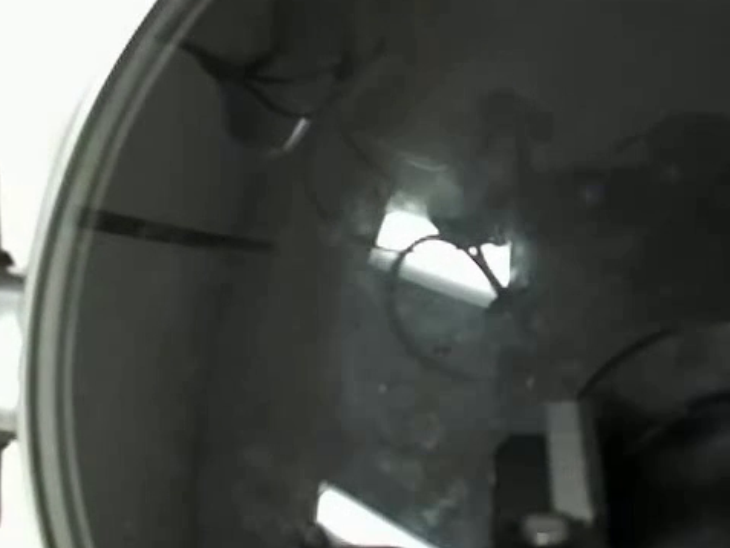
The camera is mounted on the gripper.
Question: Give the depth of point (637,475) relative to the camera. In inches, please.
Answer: Somewhere near 6.0 in.

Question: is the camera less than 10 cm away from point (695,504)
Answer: No

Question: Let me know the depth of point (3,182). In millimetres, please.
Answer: Roughly 335 mm from the viewpoint.

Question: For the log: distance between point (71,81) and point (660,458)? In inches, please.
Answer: Roughly 8.9 in in a straight line.

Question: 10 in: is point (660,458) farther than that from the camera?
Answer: No

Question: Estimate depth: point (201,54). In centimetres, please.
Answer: Roughly 22.3 cm from the viewpoint.

